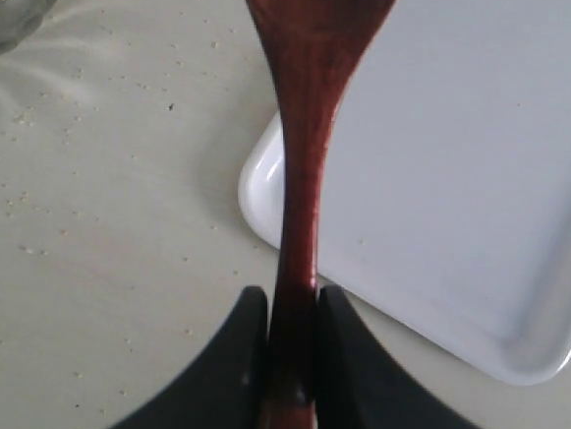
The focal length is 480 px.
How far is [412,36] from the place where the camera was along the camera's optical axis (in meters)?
0.29

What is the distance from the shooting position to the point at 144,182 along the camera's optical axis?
26.7 cm

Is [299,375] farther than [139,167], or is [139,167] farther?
[139,167]

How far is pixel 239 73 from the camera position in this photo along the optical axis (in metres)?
0.28

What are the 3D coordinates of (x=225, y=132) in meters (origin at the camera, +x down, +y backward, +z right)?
(-0.047, -0.274, -0.034)

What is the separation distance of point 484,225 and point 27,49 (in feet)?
0.91

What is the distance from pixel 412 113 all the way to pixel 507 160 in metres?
0.06

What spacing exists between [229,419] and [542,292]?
0.25 meters

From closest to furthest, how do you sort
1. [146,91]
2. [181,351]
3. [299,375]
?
[299,375] < [181,351] < [146,91]

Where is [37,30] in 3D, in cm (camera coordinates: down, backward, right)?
(-10.5, -27.7, -14.1)

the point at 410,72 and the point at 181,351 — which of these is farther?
the point at 410,72

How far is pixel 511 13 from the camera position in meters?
0.29

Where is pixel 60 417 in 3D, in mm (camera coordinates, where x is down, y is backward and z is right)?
(100, -248, -111)

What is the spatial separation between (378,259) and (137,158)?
145 millimetres

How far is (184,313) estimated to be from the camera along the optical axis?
0.847 feet

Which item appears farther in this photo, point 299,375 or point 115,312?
point 115,312

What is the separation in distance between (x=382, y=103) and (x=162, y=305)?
167 mm

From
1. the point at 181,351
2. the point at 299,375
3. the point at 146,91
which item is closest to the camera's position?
the point at 299,375

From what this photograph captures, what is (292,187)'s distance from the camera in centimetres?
10.3

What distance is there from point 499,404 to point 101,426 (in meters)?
0.20

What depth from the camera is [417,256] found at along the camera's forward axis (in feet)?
0.88

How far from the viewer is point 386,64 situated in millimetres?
285

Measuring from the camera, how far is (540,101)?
11.31 inches
